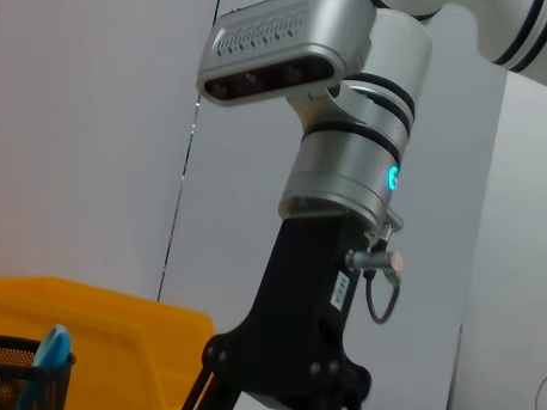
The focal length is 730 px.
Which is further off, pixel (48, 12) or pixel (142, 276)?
Pixel (142, 276) is farther.
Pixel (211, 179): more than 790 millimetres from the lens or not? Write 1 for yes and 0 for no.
1
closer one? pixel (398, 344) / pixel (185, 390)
That would be pixel (185, 390).
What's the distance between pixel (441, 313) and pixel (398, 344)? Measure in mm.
They're about 66 millimetres apart.
